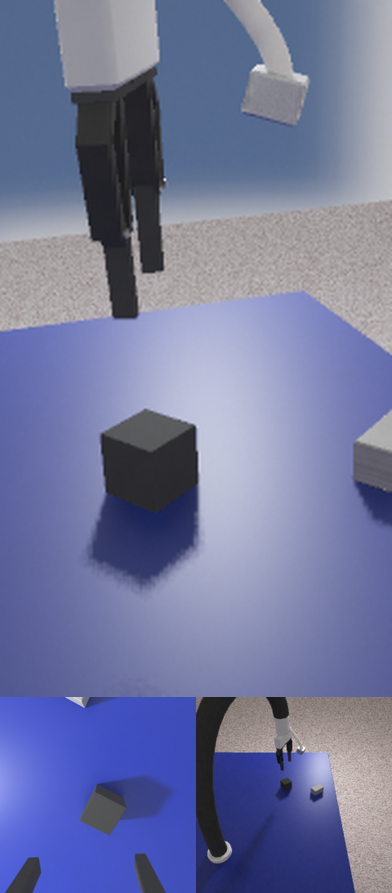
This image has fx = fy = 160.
- the block at x=103, y=810 camera distance: 20.9 cm
- depth at the point at x=96, y=741: 22.9 cm
- distant one of the point at x=45, y=707, the point at x=13, y=831: the point at x=13, y=831
- depth at the point at x=169, y=704: 21.3 cm
